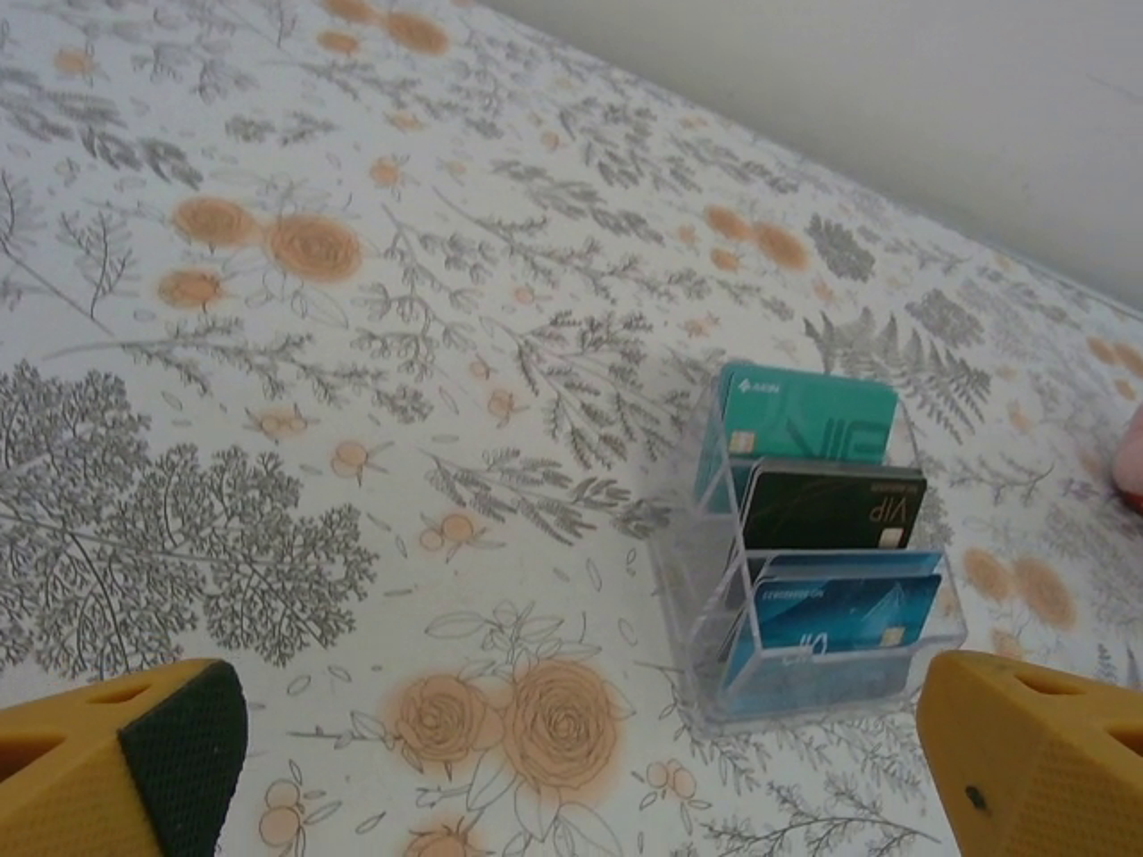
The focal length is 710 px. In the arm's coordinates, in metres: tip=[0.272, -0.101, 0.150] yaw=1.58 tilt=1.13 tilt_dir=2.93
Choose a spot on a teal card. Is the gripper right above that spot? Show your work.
Teal card: pixel (804, 429)
Going straight down, the gripper lands at: (379, 827)
Error right in the image ≈ 0.136 m
Error up in the image ≈ 0.138 m
Image right, in the arm's axes = (cos(yaw), sin(yaw)) = (cos(1.58), sin(1.58)) = (-0.009, 1.000)
Image up, in the arm's axes = (-sin(yaw), cos(yaw)) = (-1.000, -0.009)
Move = error right × image right + error up × image up = 0.136 × (-0.009, 1.000) + 0.138 × (-1.000, -0.009) = (-0.139, 0.135) m
Target = tip + move = (0.272, -0.101) + (-0.139, 0.135) = (0.133, 0.034) m
Length of the move = √((-0.139)² + 0.135²) = 0.194 m
Lined up (within 0.02 m)? 0.194 ≥ 0.02, so no
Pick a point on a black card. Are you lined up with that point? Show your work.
Black card: pixel (836, 506)
Going straight down, the gripper lands at: (379, 827)
Error right in the image ≈ 0.147 m
Error up in the image ≈ 0.107 m
Image right, in the arm's axes = (cos(yaw), sin(yaw)) = (cos(1.58), sin(1.58)) = (-0.009, 1.000)
Image up, in the arm's axes = (-sin(yaw), cos(yaw)) = (-1.000, -0.009)
Move = error right × image right + error up × image up = 0.147 × (-0.009, 1.000) + 0.107 × (-1.000, -0.009) = (-0.108, 0.146) m
Target = tip + move = (0.272, -0.101) + (-0.108, 0.146) = (0.164, 0.045) m
Length of the move = √((-0.108)² + 0.146²) = 0.182 m
Lined up (within 0.02 m)? 0.182 ≥ 0.02, so no
